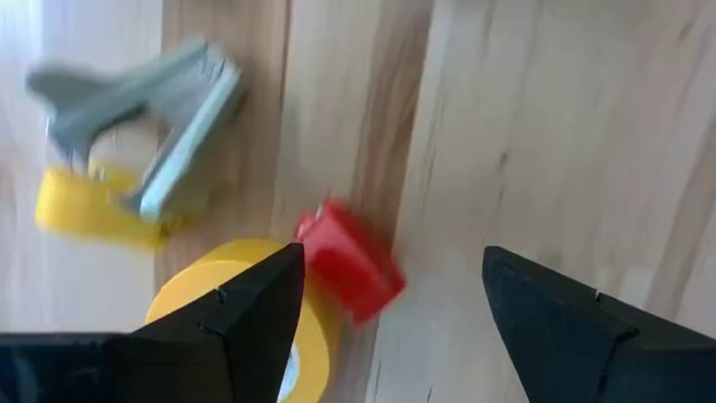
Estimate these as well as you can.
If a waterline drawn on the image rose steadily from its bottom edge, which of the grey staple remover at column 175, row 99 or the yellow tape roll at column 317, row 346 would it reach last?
the grey staple remover
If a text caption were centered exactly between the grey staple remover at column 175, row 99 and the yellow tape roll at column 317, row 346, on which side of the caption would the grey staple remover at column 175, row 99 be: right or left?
left
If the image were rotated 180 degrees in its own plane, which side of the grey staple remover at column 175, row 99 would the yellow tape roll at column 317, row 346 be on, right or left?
left
